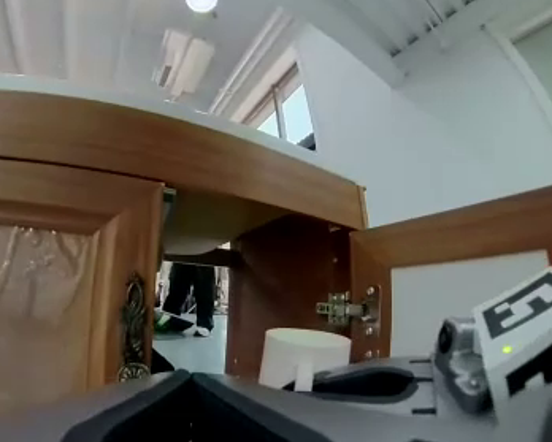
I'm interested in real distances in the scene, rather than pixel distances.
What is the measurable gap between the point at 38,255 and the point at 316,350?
215 millimetres

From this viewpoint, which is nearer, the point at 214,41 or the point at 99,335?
the point at 99,335

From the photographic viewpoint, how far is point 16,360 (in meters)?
0.076

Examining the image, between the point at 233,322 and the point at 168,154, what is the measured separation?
1.488 feet

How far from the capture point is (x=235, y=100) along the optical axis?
17.272 ft

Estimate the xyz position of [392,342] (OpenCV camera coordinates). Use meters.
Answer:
(0.134, 0.124, 0.246)

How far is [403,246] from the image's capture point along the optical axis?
0.269 m

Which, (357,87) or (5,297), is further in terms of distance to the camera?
(357,87)

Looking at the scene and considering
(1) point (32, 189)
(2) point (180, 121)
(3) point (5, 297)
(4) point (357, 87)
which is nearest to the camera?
(3) point (5, 297)

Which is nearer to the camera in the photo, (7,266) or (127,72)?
(7,266)

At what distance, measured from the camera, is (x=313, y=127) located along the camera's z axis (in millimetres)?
3301

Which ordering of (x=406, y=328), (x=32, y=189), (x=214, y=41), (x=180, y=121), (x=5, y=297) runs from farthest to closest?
(x=214, y=41) → (x=406, y=328) → (x=180, y=121) → (x=32, y=189) → (x=5, y=297)

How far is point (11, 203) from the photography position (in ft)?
0.328

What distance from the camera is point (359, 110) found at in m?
2.762

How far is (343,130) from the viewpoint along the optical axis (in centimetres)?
290.6

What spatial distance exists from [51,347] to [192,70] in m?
5.937

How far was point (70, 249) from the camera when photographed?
0.123 metres

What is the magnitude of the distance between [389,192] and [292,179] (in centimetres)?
234.9

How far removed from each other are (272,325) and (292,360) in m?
0.269

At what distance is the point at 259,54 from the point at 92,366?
5.347 m

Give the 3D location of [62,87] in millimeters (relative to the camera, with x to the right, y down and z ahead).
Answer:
(-174, -132, 147)

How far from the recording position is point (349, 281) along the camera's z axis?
1.065 ft

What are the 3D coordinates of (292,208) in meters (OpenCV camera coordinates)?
(0.017, -0.013, 0.262)
